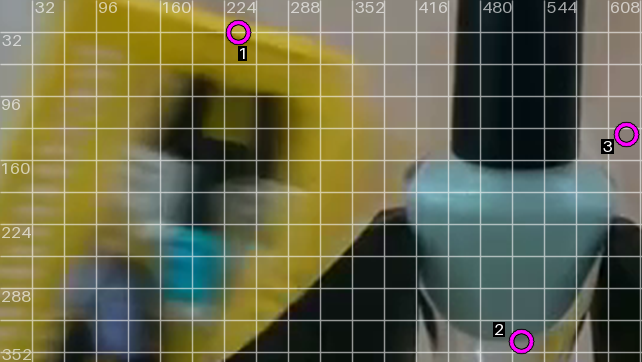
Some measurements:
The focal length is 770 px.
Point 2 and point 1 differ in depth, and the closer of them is point 2.
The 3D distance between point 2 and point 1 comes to 14.3 centimeters.
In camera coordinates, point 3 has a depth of 21.5 centimeters.
